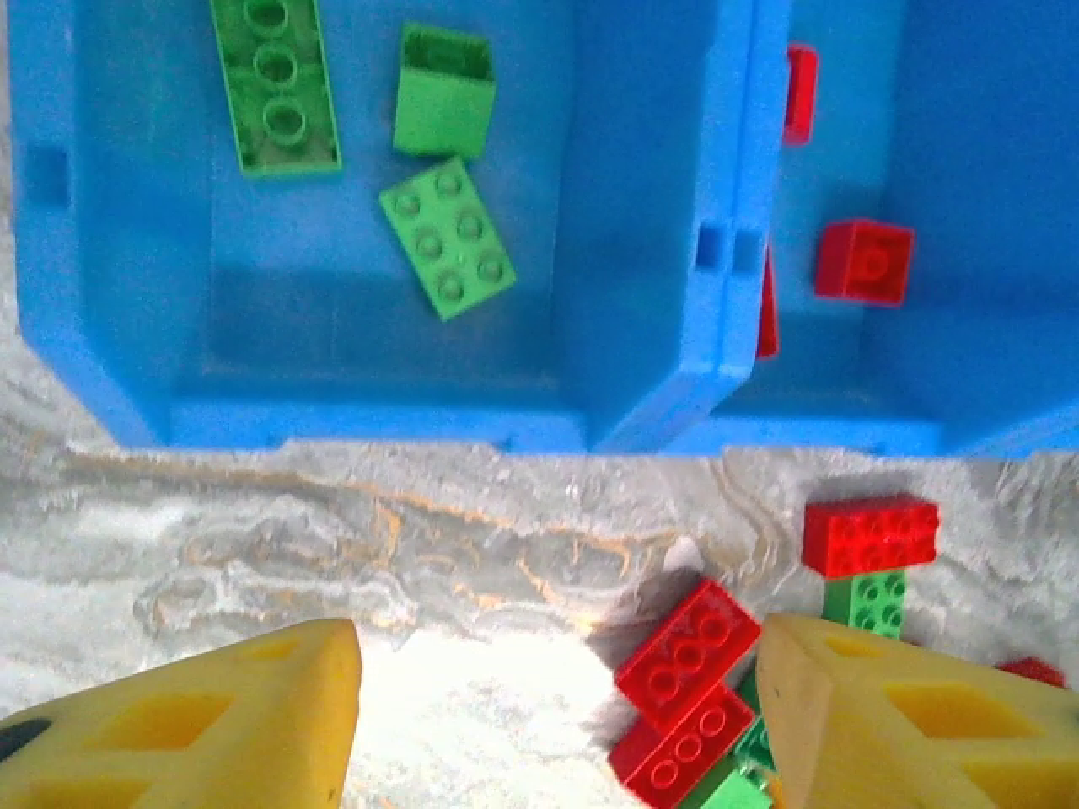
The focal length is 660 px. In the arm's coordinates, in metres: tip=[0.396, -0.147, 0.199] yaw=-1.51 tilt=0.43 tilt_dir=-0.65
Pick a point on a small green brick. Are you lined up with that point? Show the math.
Small green brick: pixel (735, 782)
Spot straight below the gripper: (426, 440)
Error right in the picture ≈ 0.131 m
Error up in the picture ≈ -0.162 m
Picture right, in the arm's axes = (cos(yaw), sin(yaw)) = (cos(-1.51), sin(-1.51)) = (0.061, -0.998)
Picture up, in the arm's axes = (-sin(yaw), cos(yaw)) = (0.998, 0.061)
Move = error right × picture right + error up × picture up = 0.131 × (0.061, -0.998) + (-0.162) × (0.998, 0.061) = (-0.154, -0.141) m
New position = tip + move = (0.396, -0.147) + (-0.154, -0.141) = (0.242, -0.288) m
Length of the move = √((-0.154)² + (-0.141)²) = 0.209 m
Lined up (within 0.02 m)? 0.209 ≥ 0.02, so no
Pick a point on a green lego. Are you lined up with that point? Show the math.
Green lego: pixel (444, 228)
Spot straight below the gripper: (426, 440)
Error right in the picture ≈ 0.006 m
Error up in the picture ≈ 0.079 m
Picture right, in the arm's axes = (cos(yaw), sin(yaw)) = (cos(-1.51), sin(-1.51)) = (0.061, -0.998)
Picture up, in the arm's axes = (-sin(yaw), cos(yaw)) = (0.998, 0.061)
Move = error right × picture right + error up × picture up = 0.006 × (0.061, -0.998) + 0.079 × (0.998, 0.061) = (0.079, -0.001) m
New position = tip + move = (0.396, -0.147) + (0.079, -0.001) = (0.475, -0.148) m
Length of the move = √(0.079² + (-0.001)²) = 0.079 m
Lined up (within 0.02 m)? 0.079 ≥ 0.02, so no
